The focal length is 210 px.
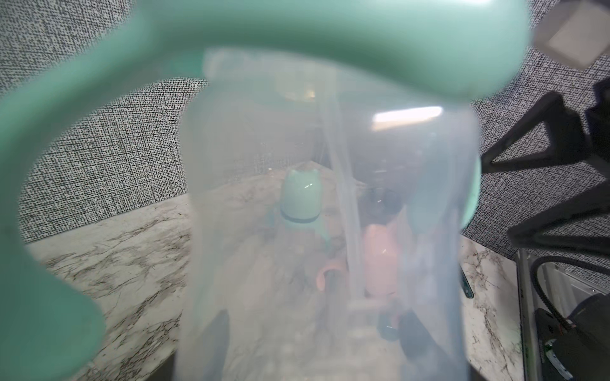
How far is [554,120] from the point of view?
0.191 metres

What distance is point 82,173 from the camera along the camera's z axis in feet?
1.314

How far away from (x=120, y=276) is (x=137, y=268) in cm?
2.1

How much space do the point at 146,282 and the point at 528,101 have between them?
814 millimetres

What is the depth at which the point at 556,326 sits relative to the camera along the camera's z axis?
0.352m

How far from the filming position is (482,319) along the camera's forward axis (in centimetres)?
37.0

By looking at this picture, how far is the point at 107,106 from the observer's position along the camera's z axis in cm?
39.9

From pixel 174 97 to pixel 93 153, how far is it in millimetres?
183

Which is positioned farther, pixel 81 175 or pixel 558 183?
pixel 558 183

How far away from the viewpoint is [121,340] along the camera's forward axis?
25.9 cm

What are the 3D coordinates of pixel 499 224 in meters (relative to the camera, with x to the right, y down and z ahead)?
(0.481, 0.075, 0.545)

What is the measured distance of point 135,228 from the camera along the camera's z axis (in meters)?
0.394

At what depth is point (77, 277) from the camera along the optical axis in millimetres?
308

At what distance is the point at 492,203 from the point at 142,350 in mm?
733

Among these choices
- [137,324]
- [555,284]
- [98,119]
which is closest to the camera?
[137,324]

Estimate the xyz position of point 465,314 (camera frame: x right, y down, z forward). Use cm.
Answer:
(26.8, 19.7, 37.0)

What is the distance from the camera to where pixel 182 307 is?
299mm

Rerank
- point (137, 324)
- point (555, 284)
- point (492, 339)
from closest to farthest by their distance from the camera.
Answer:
point (137, 324)
point (492, 339)
point (555, 284)

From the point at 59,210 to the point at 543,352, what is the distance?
840 mm

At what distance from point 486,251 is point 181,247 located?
0.684 meters

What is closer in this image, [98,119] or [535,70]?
[98,119]

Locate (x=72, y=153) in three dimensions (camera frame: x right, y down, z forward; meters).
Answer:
(-0.436, -0.069, 0.387)

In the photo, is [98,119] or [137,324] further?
[98,119]
